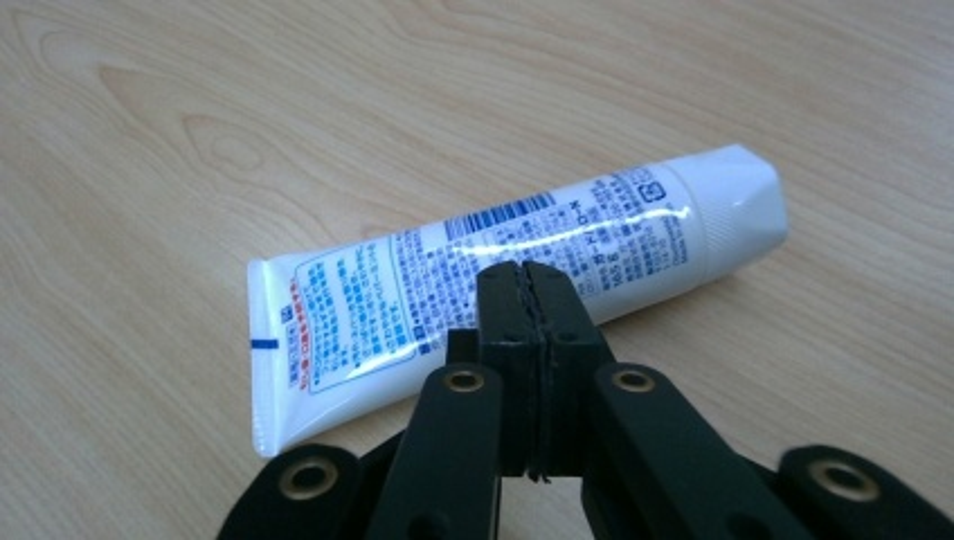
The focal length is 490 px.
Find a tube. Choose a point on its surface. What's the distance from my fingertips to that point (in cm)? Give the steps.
Where the fingertips would meet: at (514, 298), depth ≈ 11.2 cm
Tube: at (653, 228), depth ≈ 12.8 cm
Forward = object depth − fingertip depth = 12.8 − 11.2 = 1.6 cm
Right of the fingertips ≈ 3.8 cm
Down from the fingertips ≈ -1.7 cm
Distance = √(forward² + right² + down²) = √(1.6² + 3.8² + (-1.7)²) = 4.5 cm
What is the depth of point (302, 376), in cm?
13.2
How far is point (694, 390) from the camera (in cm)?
14.3
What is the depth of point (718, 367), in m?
0.146
